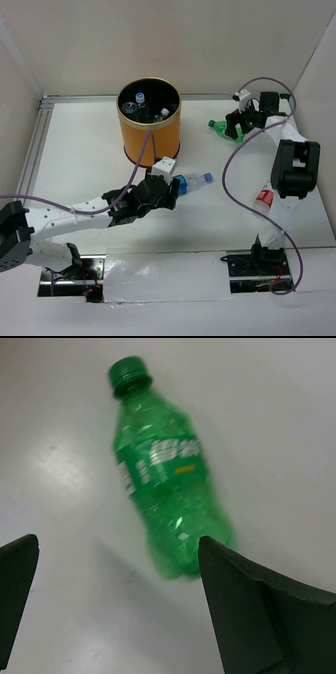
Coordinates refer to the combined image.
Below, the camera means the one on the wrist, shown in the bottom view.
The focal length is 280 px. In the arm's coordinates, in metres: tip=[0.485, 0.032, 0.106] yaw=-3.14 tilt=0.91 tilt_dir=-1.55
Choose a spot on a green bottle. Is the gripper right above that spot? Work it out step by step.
Green bottle: at (171, 483)
Spot straight below the gripper: (124, 533)
Gap right in the image ≈ 0.035 m
Gap up in the image ≈ 0.037 m
Image right, in the arm's axes = (cos(yaw), sin(yaw)) = (cos(-3.14), sin(-3.14)) = (-1.000, -0.002)
Image up, in the arm's axes = (-sin(yaw), cos(yaw)) = (0.002, -1.000)
Move = gap right · image right + gap up · image up = 0.035 · (-1.000, -0.002) + 0.037 · (0.002, -1.000) = (-0.035, -0.037) m
Target = tip + move = (0.485, 0.032) + (-0.035, -0.037) = (0.450, -0.005) m
Length of the move = √((-0.035)² + (-0.037)²) = 0.051 m
Lined up (within 0.02 m)? 0.051 ≥ 0.02, so no
